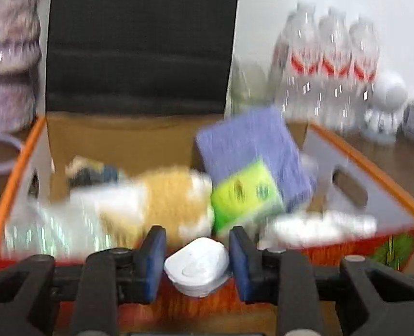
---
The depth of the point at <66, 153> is 38.5 centimeters.
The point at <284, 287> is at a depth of 8.5 centimeters.
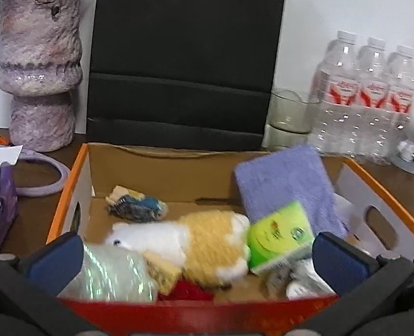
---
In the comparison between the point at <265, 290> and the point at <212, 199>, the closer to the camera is the point at <265, 290>.
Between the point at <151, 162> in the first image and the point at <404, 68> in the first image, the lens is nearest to the point at <151, 162> in the first image.
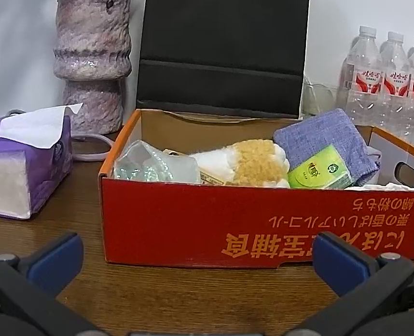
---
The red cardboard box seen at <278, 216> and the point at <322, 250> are 11.5 centimeters apart.
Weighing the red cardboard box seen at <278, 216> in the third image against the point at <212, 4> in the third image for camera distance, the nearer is the red cardboard box seen at <278, 216> in the third image.
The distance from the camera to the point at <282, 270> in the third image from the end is 9.5 centimeters.
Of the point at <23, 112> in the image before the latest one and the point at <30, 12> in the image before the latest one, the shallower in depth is the point at <30, 12> in the image before the latest one.
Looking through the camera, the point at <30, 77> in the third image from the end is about 48.1 centimeters away.
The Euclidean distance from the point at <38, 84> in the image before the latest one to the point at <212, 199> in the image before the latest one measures 27.9 centimeters.
